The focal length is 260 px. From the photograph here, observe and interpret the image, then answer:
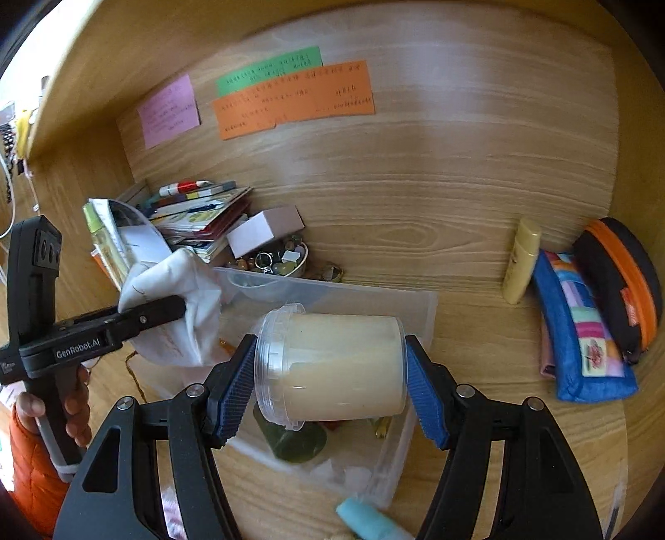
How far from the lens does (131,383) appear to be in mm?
246

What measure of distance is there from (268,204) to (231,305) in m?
0.15

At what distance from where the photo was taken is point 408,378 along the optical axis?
0.10m

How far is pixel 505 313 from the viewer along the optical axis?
0.819 feet

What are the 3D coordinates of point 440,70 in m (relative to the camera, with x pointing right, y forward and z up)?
(0.108, 0.172, 0.199)

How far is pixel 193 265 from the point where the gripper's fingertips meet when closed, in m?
0.10

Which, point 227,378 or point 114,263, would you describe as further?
point 114,263

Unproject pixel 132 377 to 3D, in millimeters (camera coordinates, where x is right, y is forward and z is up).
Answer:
(-268, 254, -139)

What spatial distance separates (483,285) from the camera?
291 mm

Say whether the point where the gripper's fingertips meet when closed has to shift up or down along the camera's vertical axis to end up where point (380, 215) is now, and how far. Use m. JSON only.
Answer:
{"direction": "up", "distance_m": 0.108}

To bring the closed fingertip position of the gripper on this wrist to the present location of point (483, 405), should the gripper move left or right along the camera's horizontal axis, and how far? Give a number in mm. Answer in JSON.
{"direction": "right", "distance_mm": 48}

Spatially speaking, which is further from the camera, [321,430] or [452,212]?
[452,212]

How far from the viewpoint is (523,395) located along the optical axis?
169 millimetres

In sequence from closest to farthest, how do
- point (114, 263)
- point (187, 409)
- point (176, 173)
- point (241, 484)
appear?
point (187, 409) < point (241, 484) < point (114, 263) < point (176, 173)

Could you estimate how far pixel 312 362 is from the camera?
105 millimetres

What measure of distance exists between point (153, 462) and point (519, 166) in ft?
1.14

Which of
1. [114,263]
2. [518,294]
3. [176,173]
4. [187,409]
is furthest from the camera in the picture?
[176,173]

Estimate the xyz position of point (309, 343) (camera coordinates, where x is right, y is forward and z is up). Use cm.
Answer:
(-0.9, 11.0, -3.0)

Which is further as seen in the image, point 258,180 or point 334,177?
point 258,180

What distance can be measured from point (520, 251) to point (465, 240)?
73 millimetres

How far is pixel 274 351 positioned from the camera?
107mm

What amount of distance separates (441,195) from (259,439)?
1.012ft

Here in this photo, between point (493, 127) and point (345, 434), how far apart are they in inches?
12.63

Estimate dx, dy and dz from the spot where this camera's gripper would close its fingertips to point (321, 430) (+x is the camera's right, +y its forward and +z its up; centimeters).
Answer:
(-0.6, 3.3, -7.6)

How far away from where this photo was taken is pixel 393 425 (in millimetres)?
183

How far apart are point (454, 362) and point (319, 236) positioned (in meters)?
0.23

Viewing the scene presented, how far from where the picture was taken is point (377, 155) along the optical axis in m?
0.25
